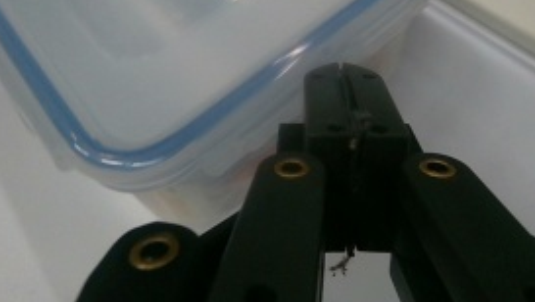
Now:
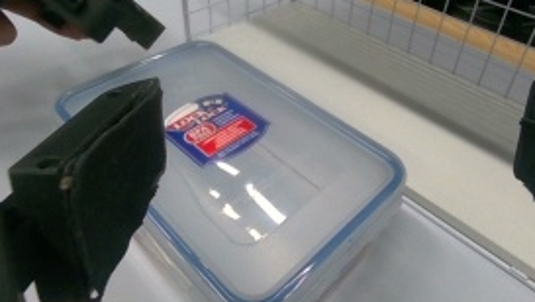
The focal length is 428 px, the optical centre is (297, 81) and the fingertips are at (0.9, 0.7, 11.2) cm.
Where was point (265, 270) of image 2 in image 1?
[161, 99]
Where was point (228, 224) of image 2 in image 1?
[109, 25]
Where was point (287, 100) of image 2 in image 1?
out of view
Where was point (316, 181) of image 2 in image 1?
out of view
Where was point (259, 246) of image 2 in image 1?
[157, 58]
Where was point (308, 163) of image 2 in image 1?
out of view
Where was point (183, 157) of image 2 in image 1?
out of view
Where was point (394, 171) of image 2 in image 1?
out of view
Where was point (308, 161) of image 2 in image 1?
out of view
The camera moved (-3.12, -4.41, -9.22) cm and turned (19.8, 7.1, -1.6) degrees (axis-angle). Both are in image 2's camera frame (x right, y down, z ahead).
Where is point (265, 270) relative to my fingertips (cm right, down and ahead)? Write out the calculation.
Same point in image 1: (161, 99)
Lens distortion: small
Corrected for the turn = (161, 99) rotated by (-19.8, -7.1, 1.6) degrees = (83, 256)
Parallax in x = 83 − 265 = -182 px
Pixels from centre = 83 − 297 = -214 px
Depth = (focal length × move right − pixels from centre × move ahead) ÷ parallax = (428 × (-3.12) − (-214) × (-9.22)) ÷ (-182) = (-1335.36 − 1973.08) ÷ (-182) = -3308.44 ÷ (-182) = 18.2 cm
Right of the camera = (x − centre x) × depth ÷ focal length = (265 − 297) × 18.2 ÷ 428 = -1.4 cm
Down from the camera = (y − centre y) × depth ÷ focal length = (270 − 81) × 18.2 ÷ 428 = 8.0 cm
Offset = (right, down, depth) − fingertips = (-1.4, 8.0, 18.2) − (0.9, 0.7, 11.2) = (-2.3, 7.3, 7.0) cm
Would closing now pinch that exact spot? no
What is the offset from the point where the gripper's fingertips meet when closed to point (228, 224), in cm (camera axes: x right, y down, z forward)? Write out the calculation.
Same point in image 1: (109, 25)
Lens distortion: small
Corrected for the turn = (109, 25) rotated by (-19.8, -7.1, 1.6) degrees = (38, 170)
Parallax in x = 38 − 228 = -190 px
Pixels from centre = 38 − 297 = -259 px
Depth = (focal length × move right − pixels from centre × move ahead) ÷ parallax = (428 × (-3.12) − (-259) × (-9.22)) ÷ (-190) = (-1335.36 − 2387.98) ÷ (-190) = -3723.34 ÷ (-190) = 19.6 cm
Right of the camera = (x − centre x) × depth ÷ focal length = (228 − 297) × 19.6 ÷ 428 = -3.2 cm
Down from the camera = (y − centre y) × depth ÷ focal length = (224 − 81) × 19.6 ÷ 428 = 6.5 cm
Offset = (right, down, depth) − fingertips = (-3.2, 6.5, 19.6) − (0.9, 0.7, 11.2) = (-4.1, 5.8, 8.4) cm
Would closing now pinch that exact spot? no
